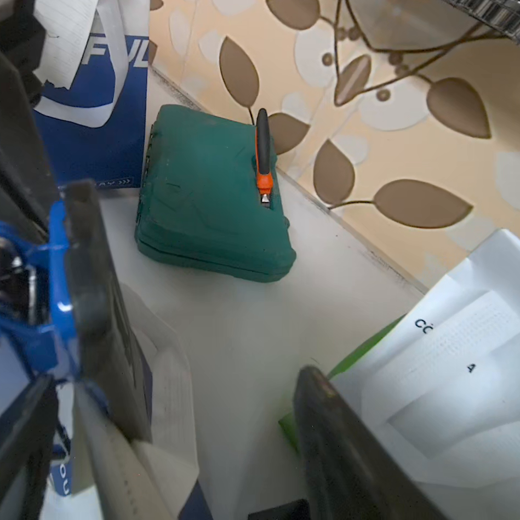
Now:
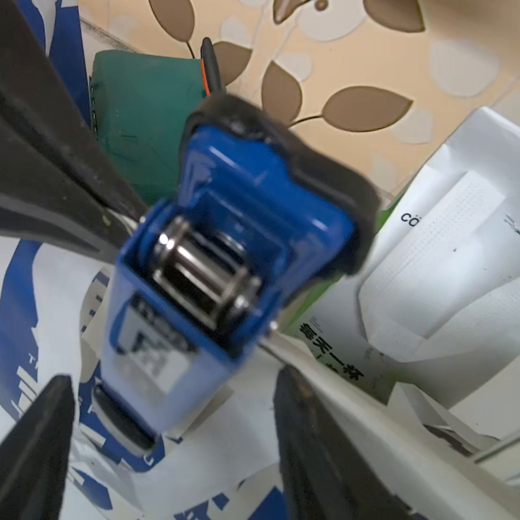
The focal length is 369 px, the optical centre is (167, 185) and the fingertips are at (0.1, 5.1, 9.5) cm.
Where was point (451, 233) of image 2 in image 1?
[462, 350]
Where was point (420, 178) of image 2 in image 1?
[439, 286]
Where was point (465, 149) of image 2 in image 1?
[487, 267]
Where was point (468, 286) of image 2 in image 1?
[482, 414]
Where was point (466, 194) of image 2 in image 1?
[483, 313]
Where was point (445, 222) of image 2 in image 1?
[457, 337]
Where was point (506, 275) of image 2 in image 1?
out of view
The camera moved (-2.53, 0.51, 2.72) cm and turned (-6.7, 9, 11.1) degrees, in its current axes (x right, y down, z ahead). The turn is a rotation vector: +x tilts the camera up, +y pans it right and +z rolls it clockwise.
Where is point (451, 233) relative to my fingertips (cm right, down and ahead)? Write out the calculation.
Same point in image 1: (462, 350)
Lens distortion: small
Corrected for the turn = (462, 350) rotated by (6.7, -9, -11.1) degrees = (388, 241)
Parallax in x = 388 - 451 = -63 px
Pixels from centre = 388 - 167 = 221 px
Depth = (focal length × move right - pixels from centre × move ahead) / parallax = (369 × (-2.53) - 221 × 2.72) / (-63) = (-933.57 - 601.12) / (-63) = -1534.69 / (-63) = 24.4 cm
Right of the camera ≈ 18.8 cm
Down from the camera ≈ 3.0 cm
From the fingertips = (right, down, depth) - fingertips = (18.8, 3.0, 24.4) - (0.1, 5.1, 9.5) = (18.7, -2.1, 14.9) cm
If I closed now, would that point be between the fingertips? no
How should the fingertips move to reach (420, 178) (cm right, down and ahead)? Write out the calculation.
Same point in image 1: (439, 286)
Lens distortion: small
Corrected for the turn = (439, 286) rotated by (6.7, -9, -11.1) degrees = (363, 191)
Parallax in x = 363 - 420 = -57 px
Pixels from centre = 363 - 167 = 196 px
Depth = (focal length × move right - pixels from centre × move ahead) / parallax = (369 × (-2.53) - 196 × 2.72) / (-57) = (-933.57 - 533.12) / (-57) = -1466.69 / (-57) = 25.7 cm
Right of the camera = (x - centre x) × depth / focal length = (420 - 167) × 25.7 / 369 = 17.6 cm
Down from the camera = (y - centre y) × depth / focal length = (178 - 185) × 25.7 / 369 = -0.5 cm
From the fingertips = (right, down, depth) - fingertips = (17.6, -0.5, 25.7) - (0.1, 5.1, 9.5) = (17.5, -5.6, 16.2) cm
If I closed now, would that point be between the fingertips? no
